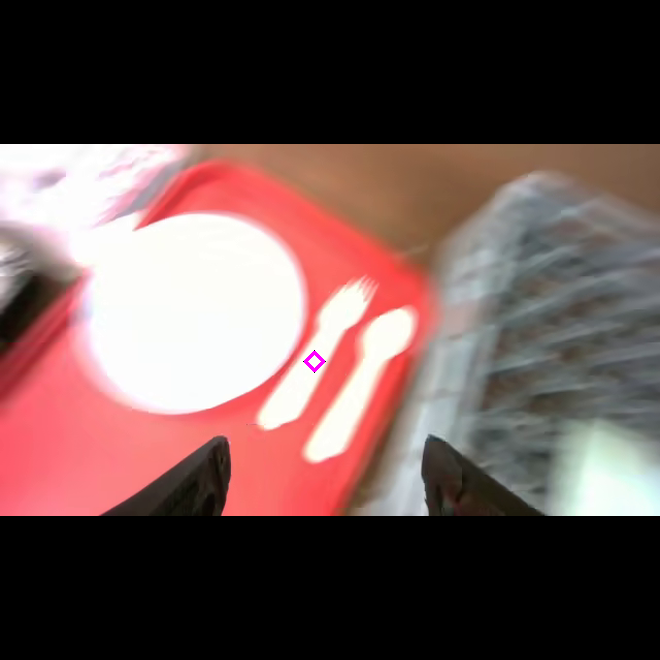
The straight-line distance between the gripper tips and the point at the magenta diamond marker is 23.0 centimetres.
